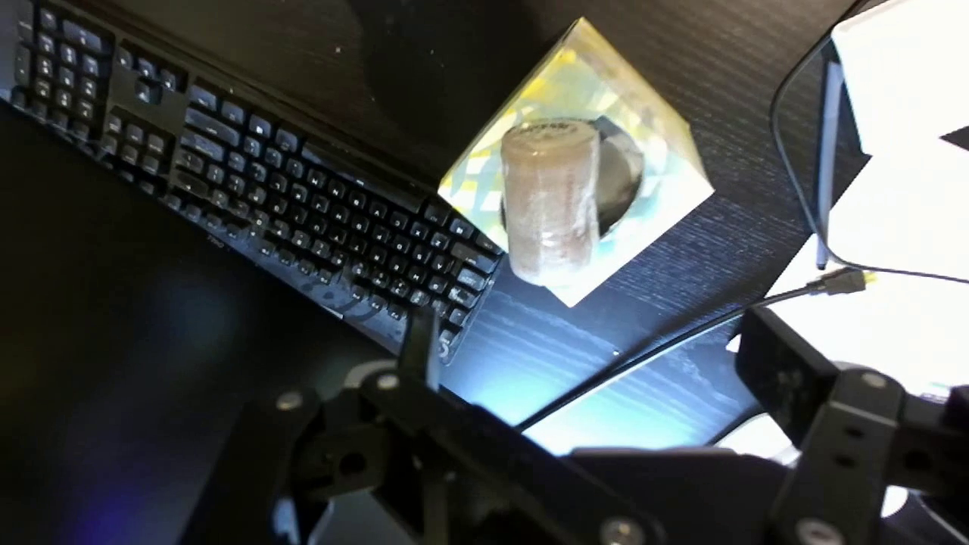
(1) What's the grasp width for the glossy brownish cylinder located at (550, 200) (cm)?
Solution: 4.9 centimetres
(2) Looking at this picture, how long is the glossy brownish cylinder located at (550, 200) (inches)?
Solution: 3.6 inches
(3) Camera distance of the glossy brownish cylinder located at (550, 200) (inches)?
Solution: 11.2 inches
